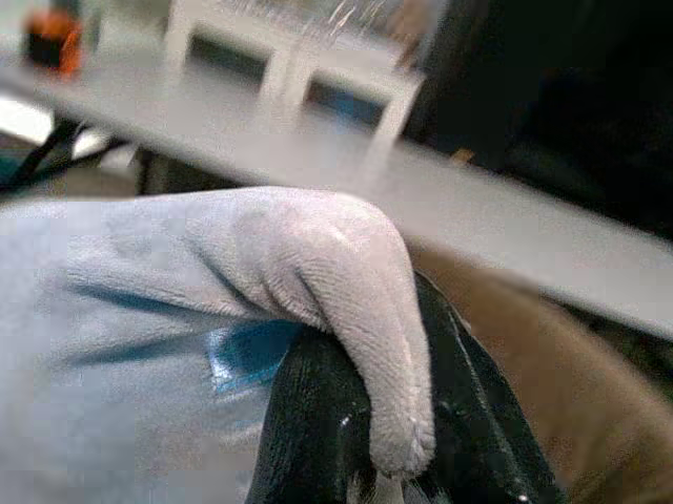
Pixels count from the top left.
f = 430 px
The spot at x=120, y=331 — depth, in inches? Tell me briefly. 3.7 in.
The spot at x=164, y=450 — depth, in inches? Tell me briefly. 4.0 in.
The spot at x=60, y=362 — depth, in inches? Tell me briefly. 3.8 in.
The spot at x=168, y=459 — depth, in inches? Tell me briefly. 4.0 in.
